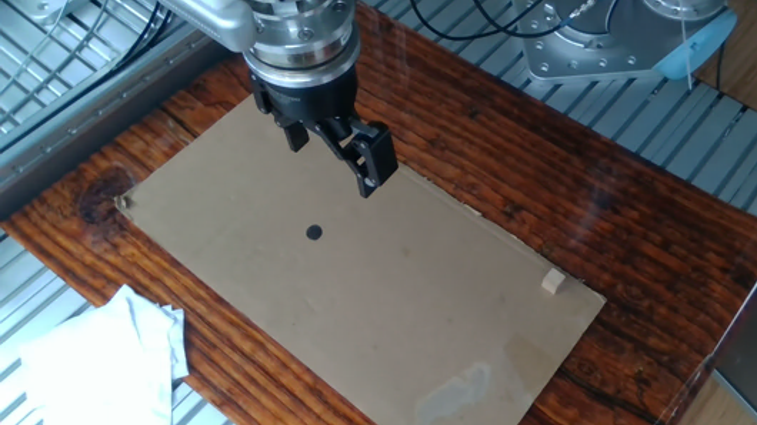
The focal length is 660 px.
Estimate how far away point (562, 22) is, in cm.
100.6
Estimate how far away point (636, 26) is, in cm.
89.0
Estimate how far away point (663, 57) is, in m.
0.882
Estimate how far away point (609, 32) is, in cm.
94.3
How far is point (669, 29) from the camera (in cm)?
84.8
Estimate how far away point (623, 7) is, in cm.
89.8
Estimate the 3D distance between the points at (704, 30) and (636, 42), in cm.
9.3
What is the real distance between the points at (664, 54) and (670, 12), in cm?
6.5
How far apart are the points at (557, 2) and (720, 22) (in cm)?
25.6
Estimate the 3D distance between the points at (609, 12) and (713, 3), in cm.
14.5
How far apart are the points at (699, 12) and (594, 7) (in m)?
0.158
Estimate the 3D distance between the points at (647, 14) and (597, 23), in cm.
10.9
